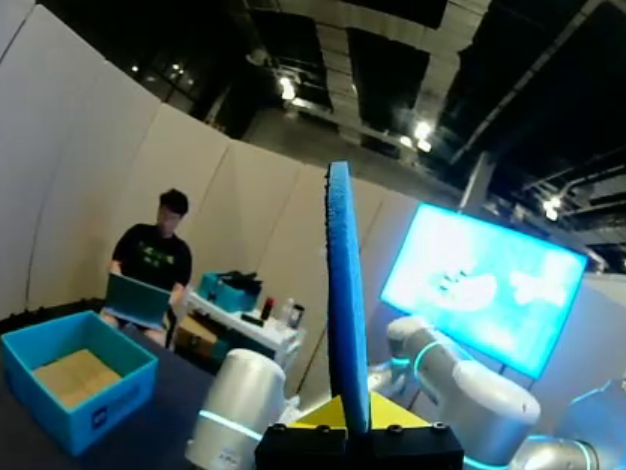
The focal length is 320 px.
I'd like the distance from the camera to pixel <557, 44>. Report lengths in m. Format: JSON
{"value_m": 2.313}
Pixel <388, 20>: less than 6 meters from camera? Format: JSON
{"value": true}
